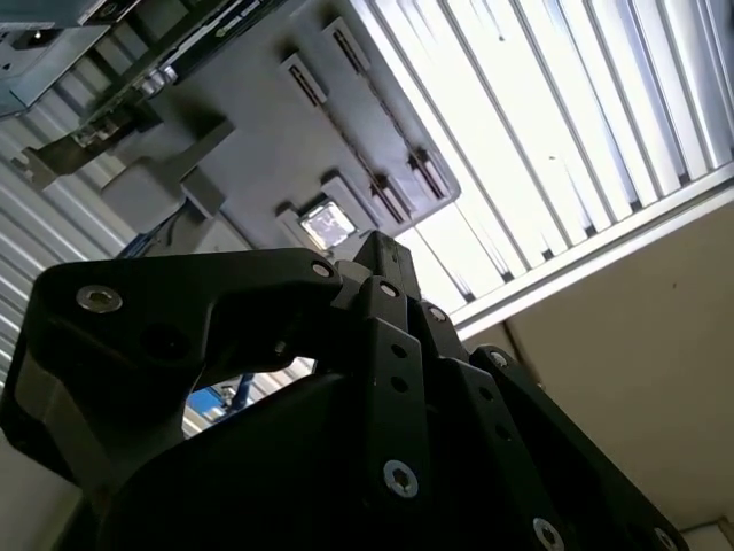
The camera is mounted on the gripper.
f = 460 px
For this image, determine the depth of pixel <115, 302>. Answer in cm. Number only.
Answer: 7.8
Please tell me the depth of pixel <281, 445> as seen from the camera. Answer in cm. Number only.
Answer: 6.9
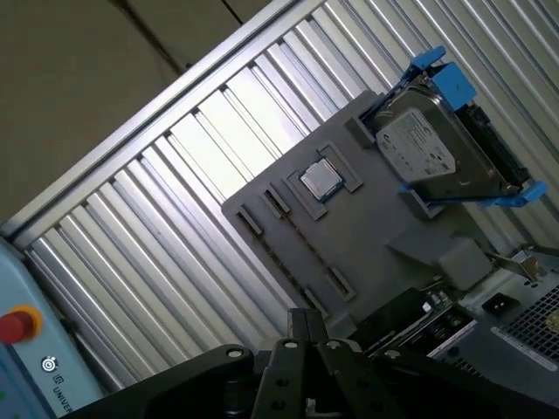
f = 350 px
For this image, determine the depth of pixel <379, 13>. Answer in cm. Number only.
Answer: 36.7
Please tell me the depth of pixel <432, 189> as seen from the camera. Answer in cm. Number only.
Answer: 31.2
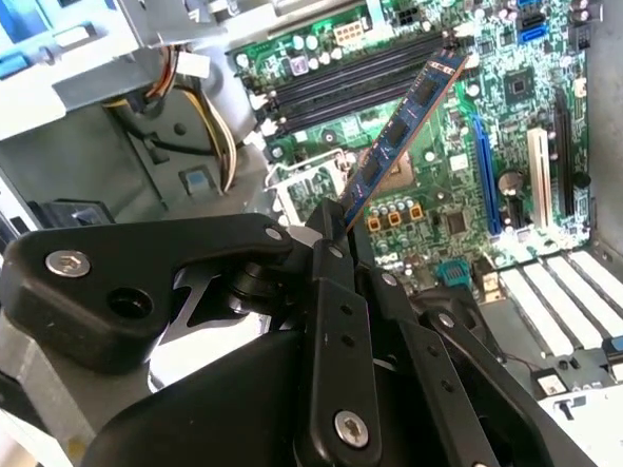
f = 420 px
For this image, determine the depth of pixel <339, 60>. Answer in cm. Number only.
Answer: 30.0
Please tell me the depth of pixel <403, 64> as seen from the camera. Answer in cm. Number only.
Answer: 30.1
